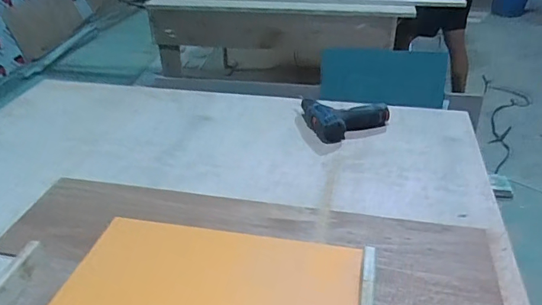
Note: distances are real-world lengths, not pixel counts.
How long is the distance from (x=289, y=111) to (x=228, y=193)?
14.11 inches

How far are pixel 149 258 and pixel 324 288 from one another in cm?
27.1

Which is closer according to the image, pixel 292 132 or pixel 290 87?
pixel 292 132

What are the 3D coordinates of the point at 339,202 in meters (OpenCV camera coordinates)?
(0.129, 0.095, 0.864)

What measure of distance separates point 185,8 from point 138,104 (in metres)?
1.01

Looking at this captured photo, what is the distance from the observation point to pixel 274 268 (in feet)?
2.27

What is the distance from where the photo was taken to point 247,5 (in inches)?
79.41

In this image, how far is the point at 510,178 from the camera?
2196 millimetres

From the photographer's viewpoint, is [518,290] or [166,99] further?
[166,99]

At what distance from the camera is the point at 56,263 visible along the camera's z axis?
0.73 m

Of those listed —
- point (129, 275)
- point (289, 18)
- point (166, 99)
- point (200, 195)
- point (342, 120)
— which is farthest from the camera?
point (289, 18)

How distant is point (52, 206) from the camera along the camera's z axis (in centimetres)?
86.2

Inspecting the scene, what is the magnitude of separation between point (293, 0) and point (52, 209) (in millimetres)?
1455

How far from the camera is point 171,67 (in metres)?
2.30

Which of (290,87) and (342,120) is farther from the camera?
(290,87)

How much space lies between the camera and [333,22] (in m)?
1.93

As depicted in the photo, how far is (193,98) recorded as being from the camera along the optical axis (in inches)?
48.77

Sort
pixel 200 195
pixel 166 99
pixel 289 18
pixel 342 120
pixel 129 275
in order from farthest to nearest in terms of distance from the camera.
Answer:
pixel 289 18 > pixel 166 99 > pixel 342 120 > pixel 200 195 > pixel 129 275

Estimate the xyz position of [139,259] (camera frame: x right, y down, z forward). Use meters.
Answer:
(-0.201, 0.164, 0.699)

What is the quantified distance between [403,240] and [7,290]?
24.42 inches

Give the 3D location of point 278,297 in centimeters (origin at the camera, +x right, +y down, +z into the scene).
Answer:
(1.1, 21.1, 66.4)

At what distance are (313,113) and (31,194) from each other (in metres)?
0.63

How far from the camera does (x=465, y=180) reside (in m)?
0.90
